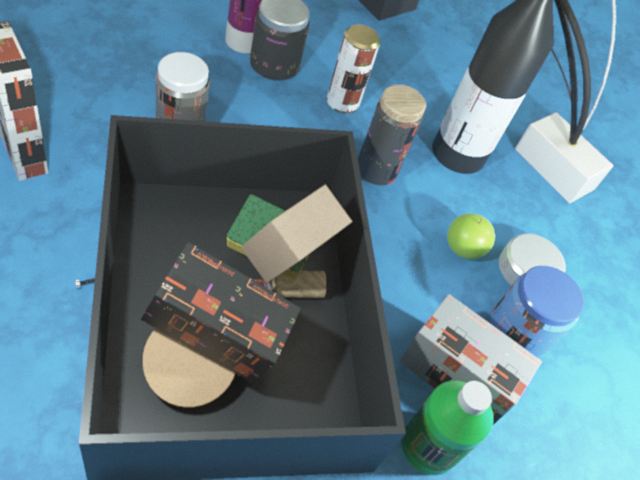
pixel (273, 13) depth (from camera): 40 inches
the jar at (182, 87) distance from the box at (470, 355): 19 inches
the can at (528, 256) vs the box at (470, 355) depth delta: 6 inches
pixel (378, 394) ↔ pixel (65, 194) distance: 19 inches
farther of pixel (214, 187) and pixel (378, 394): pixel (214, 187)
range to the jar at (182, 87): 34 inches
